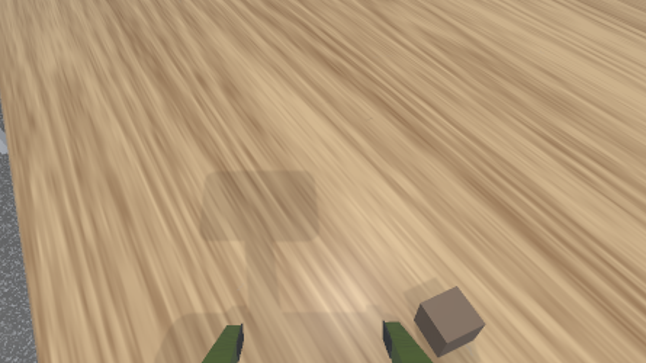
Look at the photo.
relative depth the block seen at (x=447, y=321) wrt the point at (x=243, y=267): -3.9 cm
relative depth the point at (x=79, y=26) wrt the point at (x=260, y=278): 17.1 cm
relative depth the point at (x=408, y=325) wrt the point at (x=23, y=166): -7.2 cm
